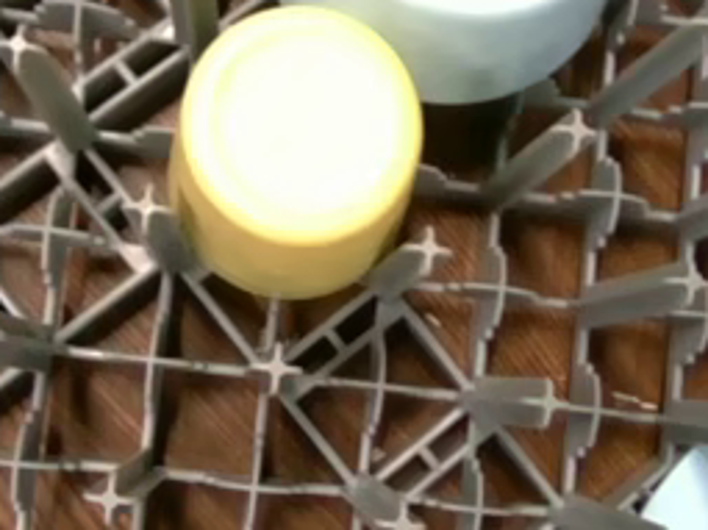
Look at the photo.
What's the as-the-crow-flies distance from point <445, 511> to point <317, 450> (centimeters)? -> ~5.0 cm
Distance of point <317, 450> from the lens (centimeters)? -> ~31.1 cm
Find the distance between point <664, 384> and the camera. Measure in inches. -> ~12.8 in
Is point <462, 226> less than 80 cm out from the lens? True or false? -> True
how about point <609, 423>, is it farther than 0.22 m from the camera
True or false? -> True
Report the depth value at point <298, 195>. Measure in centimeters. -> ~21.2 cm
